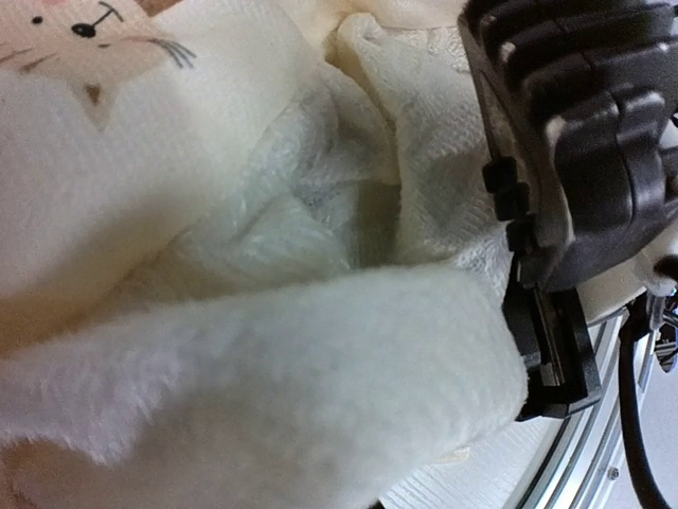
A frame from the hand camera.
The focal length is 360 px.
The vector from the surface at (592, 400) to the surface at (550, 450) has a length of 17cm.
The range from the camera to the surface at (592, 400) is 8cm.
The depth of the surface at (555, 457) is 19cm.
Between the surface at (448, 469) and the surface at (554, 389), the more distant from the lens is the surface at (448, 469).
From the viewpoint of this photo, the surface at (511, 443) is 19cm away.
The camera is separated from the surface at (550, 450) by 19cm.
